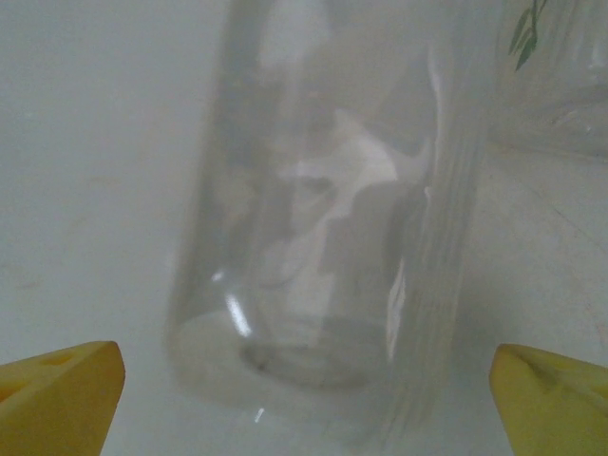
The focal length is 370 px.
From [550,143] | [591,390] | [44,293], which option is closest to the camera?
[591,390]

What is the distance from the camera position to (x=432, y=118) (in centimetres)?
12.2

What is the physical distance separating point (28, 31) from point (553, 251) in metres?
0.218

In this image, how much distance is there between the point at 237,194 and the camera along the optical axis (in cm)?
13.8

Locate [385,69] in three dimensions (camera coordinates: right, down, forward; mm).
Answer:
(28, -53, 125)

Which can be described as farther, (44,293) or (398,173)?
(44,293)

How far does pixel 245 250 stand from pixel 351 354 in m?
0.053

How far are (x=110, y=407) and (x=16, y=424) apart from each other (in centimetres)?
3.0

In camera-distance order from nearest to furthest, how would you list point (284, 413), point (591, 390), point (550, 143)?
point (591, 390), point (550, 143), point (284, 413)

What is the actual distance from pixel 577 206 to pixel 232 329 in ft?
0.401

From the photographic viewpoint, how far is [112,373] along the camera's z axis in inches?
3.56

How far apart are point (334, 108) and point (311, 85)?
0.040ft

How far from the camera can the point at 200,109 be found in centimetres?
14.0

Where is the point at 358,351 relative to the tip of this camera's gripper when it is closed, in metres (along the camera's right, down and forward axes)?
(0.018, 0.010, 0.036)

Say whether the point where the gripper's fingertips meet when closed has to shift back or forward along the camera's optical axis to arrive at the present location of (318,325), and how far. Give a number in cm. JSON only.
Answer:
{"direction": "forward", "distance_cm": 3.9}

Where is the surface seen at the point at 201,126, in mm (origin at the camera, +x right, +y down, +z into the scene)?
(-38, -38, 140)

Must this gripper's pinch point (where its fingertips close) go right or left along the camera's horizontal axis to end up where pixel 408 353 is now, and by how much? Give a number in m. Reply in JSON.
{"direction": "right", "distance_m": 0.035}

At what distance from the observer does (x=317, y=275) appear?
0.132 metres

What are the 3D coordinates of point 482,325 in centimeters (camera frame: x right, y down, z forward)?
(5.9, 3.2, 12.1)

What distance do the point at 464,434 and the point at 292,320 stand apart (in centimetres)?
6.9

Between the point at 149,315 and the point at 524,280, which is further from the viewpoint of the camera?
the point at 149,315

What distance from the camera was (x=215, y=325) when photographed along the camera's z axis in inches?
5.59

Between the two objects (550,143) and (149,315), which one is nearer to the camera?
(550,143)

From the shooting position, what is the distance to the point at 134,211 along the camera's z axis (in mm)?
148

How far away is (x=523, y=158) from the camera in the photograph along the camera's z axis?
11.6 cm

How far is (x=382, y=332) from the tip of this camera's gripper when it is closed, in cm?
4.3

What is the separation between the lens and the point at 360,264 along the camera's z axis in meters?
0.129
